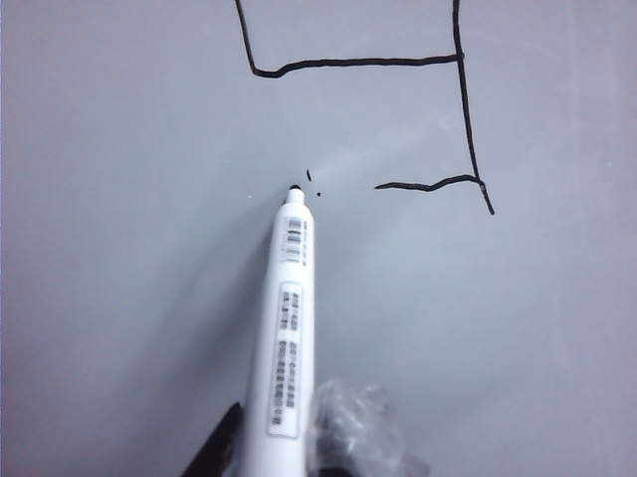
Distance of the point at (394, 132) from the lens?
That's 15.2 centimeters.

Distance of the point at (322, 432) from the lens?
That's 8.9 centimeters.

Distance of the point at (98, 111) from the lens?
That's 16.2 centimeters.

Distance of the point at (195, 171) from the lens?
That's 16.9 centimeters.

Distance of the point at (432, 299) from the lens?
That's 17.7 centimeters.

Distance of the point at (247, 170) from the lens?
That's 16.7 centimeters.

